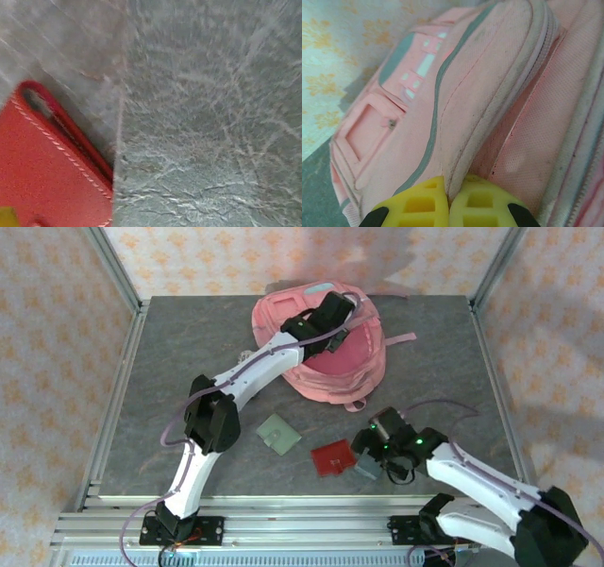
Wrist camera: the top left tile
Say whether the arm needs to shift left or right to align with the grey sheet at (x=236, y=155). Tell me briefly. The grey sheet at (x=236, y=155)? right.
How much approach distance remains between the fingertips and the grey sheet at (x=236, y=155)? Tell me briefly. 0.9cm or so.
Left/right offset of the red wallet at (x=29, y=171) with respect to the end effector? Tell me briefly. It's 7.1cm to the left.
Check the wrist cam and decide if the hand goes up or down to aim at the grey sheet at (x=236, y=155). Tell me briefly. Up, as the camera sees it.
